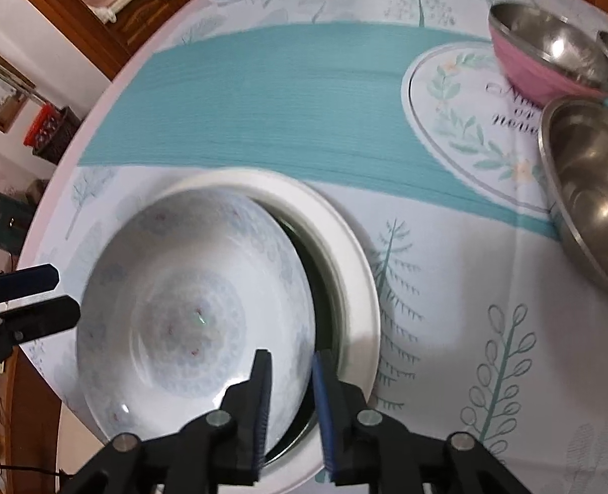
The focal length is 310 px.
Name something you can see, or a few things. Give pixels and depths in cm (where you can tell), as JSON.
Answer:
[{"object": "blue-patterned plate", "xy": [189, 314], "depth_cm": 18.0}, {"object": "larger white plate", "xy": [355, 284], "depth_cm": 15.6}, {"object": "pink bowl", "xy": [539, 68]}]

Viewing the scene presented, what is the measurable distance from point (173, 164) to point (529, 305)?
0.964 ft

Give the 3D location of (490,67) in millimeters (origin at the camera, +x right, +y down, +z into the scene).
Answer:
(172, -171, 211)

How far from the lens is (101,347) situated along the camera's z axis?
0.583ft

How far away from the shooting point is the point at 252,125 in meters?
0.245

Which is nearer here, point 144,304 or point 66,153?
point 144,304

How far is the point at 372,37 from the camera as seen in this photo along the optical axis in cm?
25.7

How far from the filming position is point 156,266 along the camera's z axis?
19.7cm

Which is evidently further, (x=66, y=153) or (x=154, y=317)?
(x=66, y=153)

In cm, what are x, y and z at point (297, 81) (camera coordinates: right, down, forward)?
(-0.4, -15.3, 25.3)

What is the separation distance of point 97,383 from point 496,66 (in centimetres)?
42.2

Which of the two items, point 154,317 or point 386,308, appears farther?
point 154,317

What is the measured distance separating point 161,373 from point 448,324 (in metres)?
0.178

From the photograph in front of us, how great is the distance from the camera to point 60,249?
0.273 m

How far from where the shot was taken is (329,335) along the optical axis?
14.7cm

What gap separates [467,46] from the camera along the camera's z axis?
0.227 metres

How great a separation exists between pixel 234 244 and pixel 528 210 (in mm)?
192

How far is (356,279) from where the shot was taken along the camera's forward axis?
0.157 metres
